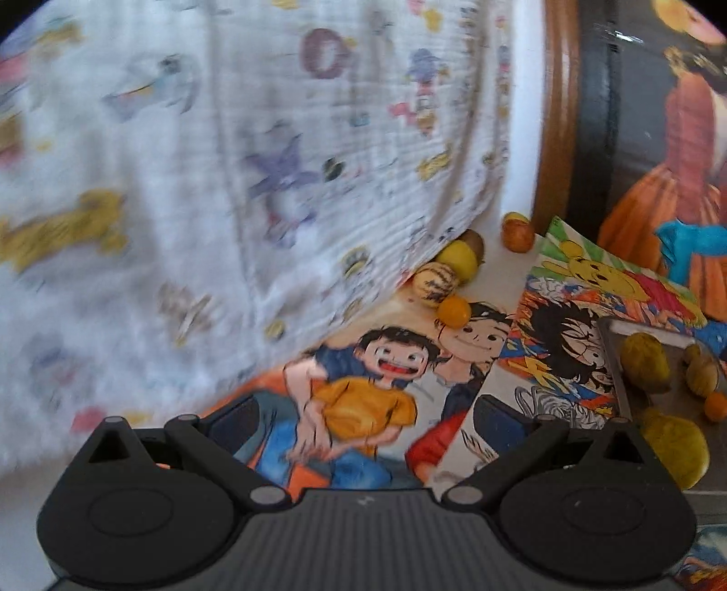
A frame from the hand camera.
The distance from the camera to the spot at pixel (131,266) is 13 centimeters.
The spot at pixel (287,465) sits 19 centimeters from the camera.
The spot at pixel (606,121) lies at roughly 58 centimeters from the camera.
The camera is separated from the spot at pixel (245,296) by 18 centimeters.
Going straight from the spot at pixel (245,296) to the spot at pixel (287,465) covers 11 centimeters.
